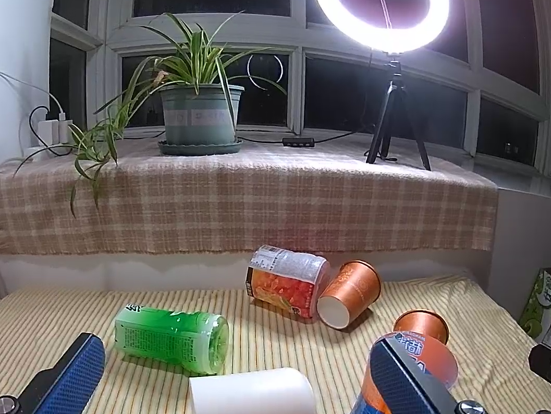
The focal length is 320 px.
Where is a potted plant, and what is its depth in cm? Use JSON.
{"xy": [199, 113], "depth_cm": 48.9}
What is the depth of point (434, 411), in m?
0.06
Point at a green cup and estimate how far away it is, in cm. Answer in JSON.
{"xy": [172, 338], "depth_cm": 31.7}
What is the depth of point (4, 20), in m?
0.38
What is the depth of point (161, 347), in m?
0.32
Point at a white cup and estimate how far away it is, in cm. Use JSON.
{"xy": [253, 413], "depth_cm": 21.9}
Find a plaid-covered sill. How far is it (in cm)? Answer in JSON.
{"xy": [233, 199], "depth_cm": 45.1}
